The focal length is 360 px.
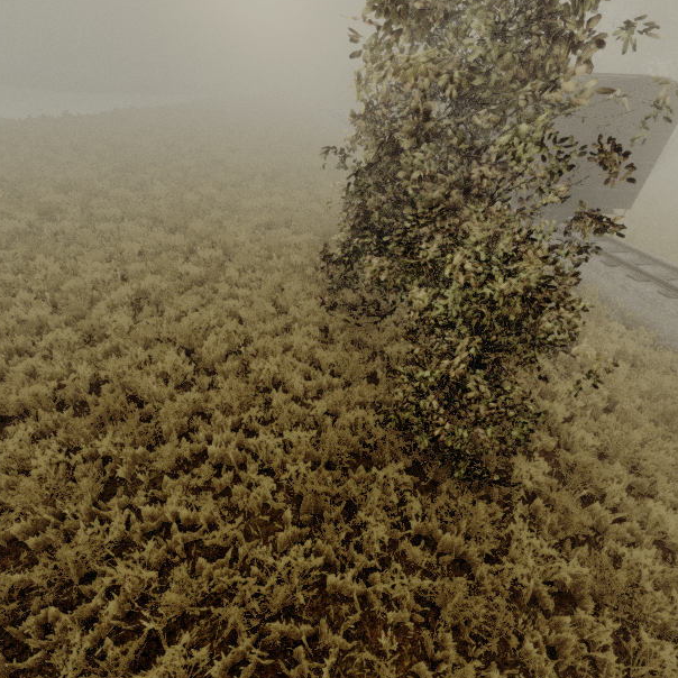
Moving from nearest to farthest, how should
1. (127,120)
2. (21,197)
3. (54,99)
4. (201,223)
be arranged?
(201,223)
(21,197)
(127,120)
(54,99)

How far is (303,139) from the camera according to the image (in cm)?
2970

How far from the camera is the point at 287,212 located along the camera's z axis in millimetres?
13679

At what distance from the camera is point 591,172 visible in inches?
477

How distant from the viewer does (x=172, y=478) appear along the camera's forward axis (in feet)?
17.1

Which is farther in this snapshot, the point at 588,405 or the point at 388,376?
the point at 588,405

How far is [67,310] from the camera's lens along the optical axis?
27.3 ft

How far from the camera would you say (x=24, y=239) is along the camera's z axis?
1057 centimetres

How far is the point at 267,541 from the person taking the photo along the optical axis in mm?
4622

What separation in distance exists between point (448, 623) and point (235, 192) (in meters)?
16.4

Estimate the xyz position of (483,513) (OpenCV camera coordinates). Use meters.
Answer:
(1.83, 2.22, 4.50)

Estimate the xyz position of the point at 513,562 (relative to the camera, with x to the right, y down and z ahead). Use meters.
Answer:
(2.22, 2.85, 4.49)

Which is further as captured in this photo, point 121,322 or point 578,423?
point 121,322

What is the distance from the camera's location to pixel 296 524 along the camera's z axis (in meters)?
4.82

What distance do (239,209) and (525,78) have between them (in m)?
11.4

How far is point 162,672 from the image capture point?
10.3ft

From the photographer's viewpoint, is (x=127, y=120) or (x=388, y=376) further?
(x=127, y=120)

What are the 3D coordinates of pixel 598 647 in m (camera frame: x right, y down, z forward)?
(2.94, 3.48, 3.96)

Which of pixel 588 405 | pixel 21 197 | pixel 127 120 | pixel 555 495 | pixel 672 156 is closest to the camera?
pixel 555 495
